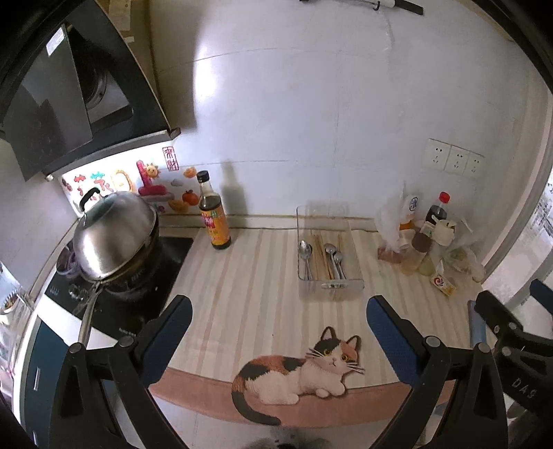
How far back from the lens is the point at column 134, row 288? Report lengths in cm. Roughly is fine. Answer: It's roughly 45 cm from the lens.
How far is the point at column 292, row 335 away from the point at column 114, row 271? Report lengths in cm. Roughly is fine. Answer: I'd say 44 cm.
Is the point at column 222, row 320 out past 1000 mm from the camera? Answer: No.
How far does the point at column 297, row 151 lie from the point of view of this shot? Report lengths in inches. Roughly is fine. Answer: 20 in, roughly.
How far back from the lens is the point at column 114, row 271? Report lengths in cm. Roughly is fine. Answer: Close to 37 cm.
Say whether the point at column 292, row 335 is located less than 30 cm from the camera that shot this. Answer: No.
